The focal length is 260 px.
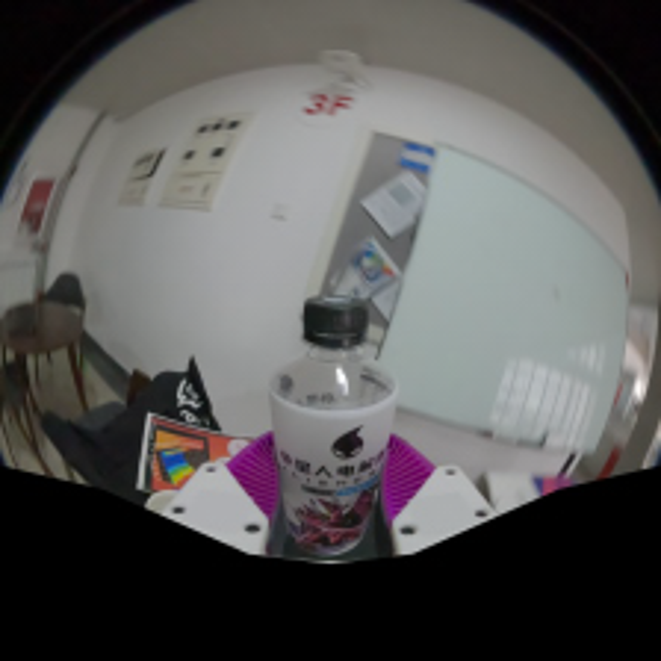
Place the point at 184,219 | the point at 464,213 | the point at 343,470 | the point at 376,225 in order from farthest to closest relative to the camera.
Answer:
the point at 184,219
the point at 376,225
the point at 464,213
the point at 343,470

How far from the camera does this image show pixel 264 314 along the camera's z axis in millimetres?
1237

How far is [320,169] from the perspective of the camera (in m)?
1.104

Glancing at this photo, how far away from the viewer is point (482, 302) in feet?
2.155

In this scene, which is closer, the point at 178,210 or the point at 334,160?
the point at 334,160

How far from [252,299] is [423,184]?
100.2 cm

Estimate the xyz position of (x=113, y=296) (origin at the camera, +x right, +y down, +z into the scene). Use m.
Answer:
(-1.774, -0.270, 1.512)

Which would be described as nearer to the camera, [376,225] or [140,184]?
[376,225]

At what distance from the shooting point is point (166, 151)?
127.8 cm

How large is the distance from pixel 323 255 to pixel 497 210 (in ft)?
2.484

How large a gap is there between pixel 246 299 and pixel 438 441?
1188 mm

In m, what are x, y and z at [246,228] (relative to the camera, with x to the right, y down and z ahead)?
(-0.436, -0.520, 1.210)

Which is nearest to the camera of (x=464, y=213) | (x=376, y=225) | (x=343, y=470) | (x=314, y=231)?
(x=343, y=470)

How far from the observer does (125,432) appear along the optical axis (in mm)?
417

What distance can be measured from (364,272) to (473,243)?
526 millimetres

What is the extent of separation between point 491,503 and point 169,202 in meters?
2.061

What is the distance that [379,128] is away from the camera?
1010 millimetres

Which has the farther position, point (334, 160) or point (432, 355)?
point (334, 160)

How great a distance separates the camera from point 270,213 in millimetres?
1177

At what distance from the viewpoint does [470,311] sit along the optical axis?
66.3 cm

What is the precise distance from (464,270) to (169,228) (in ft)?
5.336

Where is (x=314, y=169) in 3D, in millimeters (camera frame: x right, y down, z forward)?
(-84, -798, 1110)

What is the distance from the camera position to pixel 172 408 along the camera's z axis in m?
0.546
